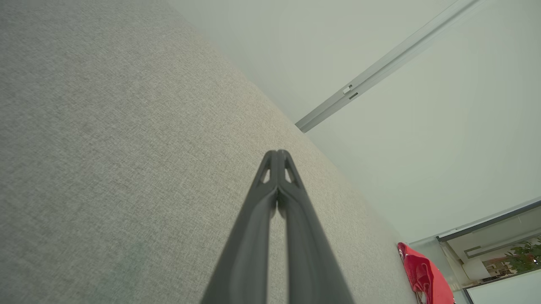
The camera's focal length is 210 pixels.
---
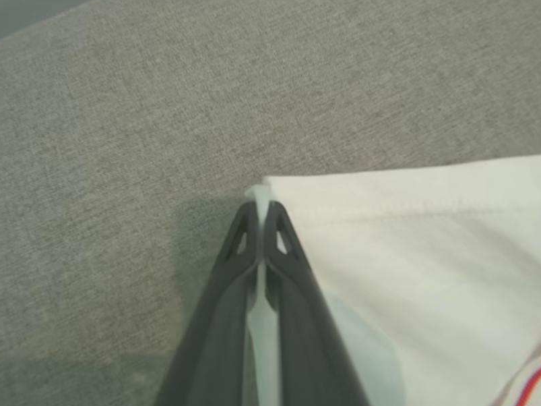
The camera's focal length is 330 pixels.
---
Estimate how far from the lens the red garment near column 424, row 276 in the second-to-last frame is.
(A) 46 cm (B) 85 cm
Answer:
A
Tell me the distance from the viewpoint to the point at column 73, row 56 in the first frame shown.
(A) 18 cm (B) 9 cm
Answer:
A
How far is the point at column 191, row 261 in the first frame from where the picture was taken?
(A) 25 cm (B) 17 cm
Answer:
B
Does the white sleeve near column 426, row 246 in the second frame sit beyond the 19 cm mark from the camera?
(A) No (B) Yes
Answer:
A
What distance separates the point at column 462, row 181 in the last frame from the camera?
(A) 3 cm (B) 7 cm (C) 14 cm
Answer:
C
